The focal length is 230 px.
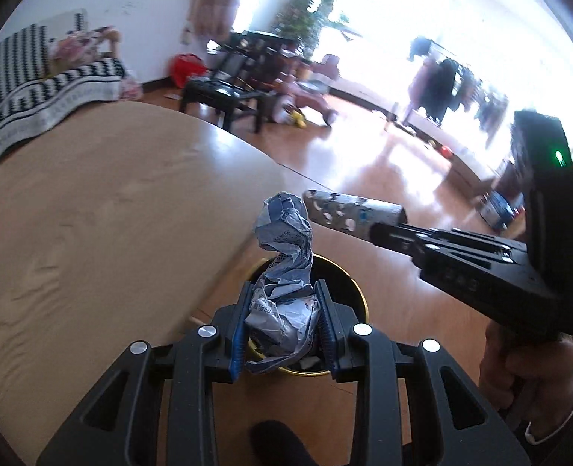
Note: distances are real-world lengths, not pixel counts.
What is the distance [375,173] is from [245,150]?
1.253 m

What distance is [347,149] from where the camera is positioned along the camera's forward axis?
1.497 m

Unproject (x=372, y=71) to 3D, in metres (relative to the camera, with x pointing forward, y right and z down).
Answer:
(2.265, 1.117, -2.049)

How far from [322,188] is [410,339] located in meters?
0.765

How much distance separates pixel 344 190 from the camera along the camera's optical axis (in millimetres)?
1125

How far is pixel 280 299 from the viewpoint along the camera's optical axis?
0.322 feet

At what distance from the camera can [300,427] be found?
416mm

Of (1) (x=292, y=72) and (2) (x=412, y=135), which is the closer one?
(1) (x=292, y=72)

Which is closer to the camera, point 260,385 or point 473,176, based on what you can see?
point 260,385

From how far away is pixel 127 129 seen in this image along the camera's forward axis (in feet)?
0.968

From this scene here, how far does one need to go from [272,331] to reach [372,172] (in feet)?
4.780

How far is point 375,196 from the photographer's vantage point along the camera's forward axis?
1.182 metres

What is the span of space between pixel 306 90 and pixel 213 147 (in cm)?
145.0

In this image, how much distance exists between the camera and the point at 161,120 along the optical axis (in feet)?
1.084

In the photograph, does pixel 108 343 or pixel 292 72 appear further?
pixel 292 72

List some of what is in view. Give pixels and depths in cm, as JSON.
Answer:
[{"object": "bin", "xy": [360, 295], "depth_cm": 42.2}, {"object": "wrapper", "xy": [285, 249], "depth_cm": 10.9}, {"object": "table", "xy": [93, 219], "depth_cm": 17.6}]

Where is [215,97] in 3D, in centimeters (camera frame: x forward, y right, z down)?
(96.7, -34.9, -67.5)

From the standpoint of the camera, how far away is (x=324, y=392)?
491 millimetres
